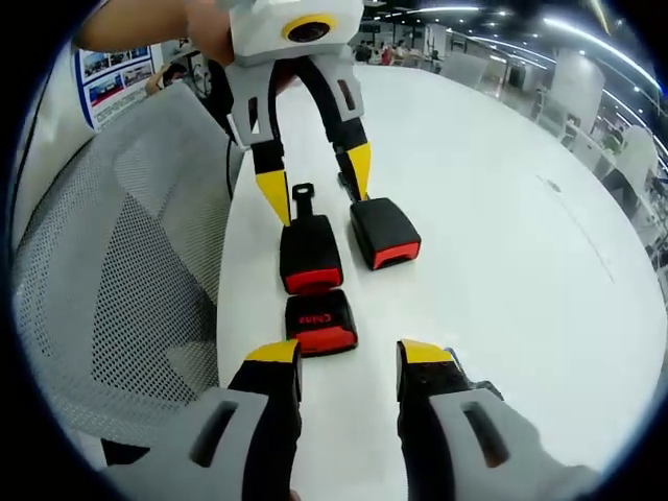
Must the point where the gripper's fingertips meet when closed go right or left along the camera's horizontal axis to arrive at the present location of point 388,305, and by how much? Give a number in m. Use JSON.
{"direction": "right", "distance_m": 0.038}

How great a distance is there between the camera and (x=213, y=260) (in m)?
0.231

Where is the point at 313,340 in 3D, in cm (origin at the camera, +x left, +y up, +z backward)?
(1.9, -6.3, -14.4)

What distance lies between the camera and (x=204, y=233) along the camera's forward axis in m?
0.243

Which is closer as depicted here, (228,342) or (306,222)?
(228,342)

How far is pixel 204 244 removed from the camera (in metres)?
0.234

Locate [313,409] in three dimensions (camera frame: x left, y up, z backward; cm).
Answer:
(2.0, -11.7, -13.2)

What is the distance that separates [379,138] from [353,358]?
371mm

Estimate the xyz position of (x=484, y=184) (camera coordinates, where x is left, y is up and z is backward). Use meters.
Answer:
(-0.236, 0.109, -0.296)

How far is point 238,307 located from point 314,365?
0.088m

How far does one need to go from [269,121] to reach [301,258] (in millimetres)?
109

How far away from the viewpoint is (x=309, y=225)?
203 millimetres

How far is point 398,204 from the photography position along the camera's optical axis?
10.43 inches

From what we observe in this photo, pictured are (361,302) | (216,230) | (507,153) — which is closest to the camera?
(361,302)

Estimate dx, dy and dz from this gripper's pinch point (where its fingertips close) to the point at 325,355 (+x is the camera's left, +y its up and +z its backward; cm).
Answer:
(1.6, -1.9, -3.2)

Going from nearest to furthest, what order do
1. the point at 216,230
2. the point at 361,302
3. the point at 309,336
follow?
the point at 309,336, the point at 361,302, the point at 216,230

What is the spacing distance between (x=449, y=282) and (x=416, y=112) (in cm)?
48.0

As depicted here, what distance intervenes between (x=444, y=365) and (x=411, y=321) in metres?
0.100

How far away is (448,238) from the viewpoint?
230mm

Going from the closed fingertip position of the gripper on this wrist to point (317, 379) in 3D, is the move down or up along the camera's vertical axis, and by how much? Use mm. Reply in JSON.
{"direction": "down", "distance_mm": 36}

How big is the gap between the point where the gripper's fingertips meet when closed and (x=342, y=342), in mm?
21

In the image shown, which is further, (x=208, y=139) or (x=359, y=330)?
(x=208, y=139)

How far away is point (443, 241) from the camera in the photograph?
8.99 inches

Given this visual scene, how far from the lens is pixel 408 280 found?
200 mm

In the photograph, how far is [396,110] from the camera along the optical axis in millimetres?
471

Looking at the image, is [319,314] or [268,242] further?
[268,242]

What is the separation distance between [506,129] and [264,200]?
687 mm
